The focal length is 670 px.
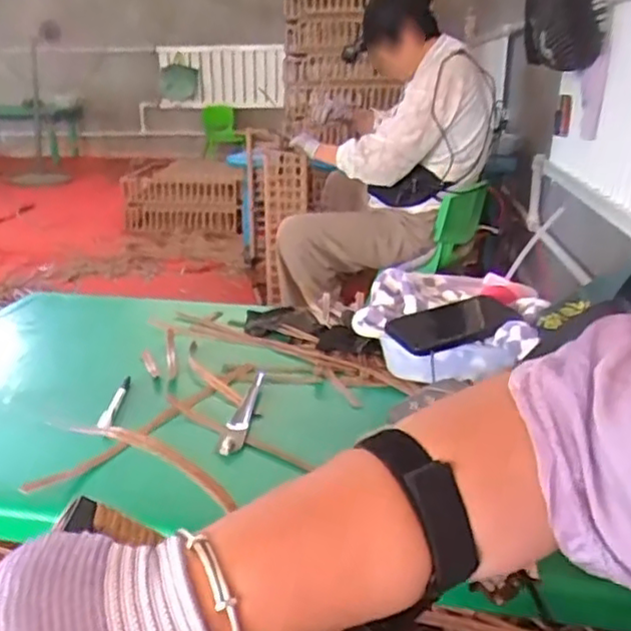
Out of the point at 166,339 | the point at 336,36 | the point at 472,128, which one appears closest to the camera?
the point at 166,339

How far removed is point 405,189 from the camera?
61.95 inches

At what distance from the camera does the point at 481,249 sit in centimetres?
201.6

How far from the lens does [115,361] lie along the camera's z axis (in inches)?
35.01

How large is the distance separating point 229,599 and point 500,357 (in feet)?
1.777

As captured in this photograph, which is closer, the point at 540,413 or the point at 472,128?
the point at 540,413

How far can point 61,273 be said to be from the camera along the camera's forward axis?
2.608 meters

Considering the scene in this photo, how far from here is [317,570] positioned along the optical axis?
11.07 inches

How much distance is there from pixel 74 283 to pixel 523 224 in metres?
1.685

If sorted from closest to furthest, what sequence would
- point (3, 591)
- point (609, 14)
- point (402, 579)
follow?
1. point (3, 591)
2. point (402, 579)
3. point (609, 14)

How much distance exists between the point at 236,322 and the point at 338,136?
1.206 metres

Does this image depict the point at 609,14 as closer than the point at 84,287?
Yes

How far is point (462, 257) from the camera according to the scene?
173.6 cm

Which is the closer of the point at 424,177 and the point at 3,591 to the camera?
the point at 3,591

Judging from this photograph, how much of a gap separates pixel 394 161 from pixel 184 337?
0.752 metres

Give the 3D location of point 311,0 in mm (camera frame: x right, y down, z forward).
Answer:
(-12, -1046, 2210)

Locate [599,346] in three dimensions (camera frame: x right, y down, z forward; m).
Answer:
(0.133, 0.014, 0.311)

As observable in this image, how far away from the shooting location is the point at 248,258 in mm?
2479

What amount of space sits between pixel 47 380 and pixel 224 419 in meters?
0.250

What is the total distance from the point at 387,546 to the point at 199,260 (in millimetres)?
2354

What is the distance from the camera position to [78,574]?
0.267m

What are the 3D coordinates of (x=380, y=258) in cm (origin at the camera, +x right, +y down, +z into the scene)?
(16.6, -14.6, 171.4)

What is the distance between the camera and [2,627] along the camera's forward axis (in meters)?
0.243
